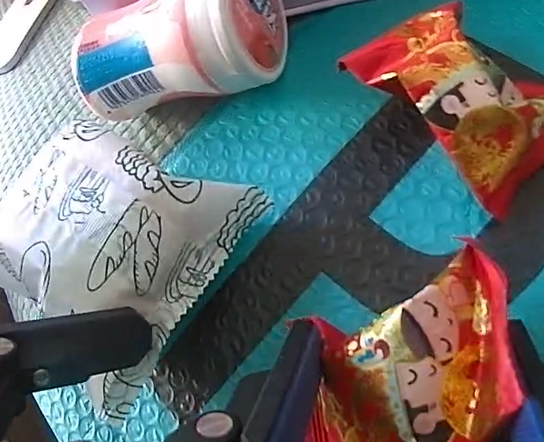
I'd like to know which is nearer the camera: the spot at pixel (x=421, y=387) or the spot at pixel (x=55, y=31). spot at pixel (x=421, y=387)
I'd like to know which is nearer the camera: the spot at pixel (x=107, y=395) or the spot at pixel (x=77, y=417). spot at pixel (x=107, y=395)
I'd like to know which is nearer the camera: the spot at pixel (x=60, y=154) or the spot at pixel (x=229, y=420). spot at pixel (x=229, y=420)
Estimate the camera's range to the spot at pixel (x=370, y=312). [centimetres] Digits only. 14.1
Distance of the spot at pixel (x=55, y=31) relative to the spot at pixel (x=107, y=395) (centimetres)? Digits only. 26.1
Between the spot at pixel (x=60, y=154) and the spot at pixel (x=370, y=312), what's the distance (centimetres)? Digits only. 11.7
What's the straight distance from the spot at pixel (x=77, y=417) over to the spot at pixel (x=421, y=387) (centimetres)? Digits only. 13.0
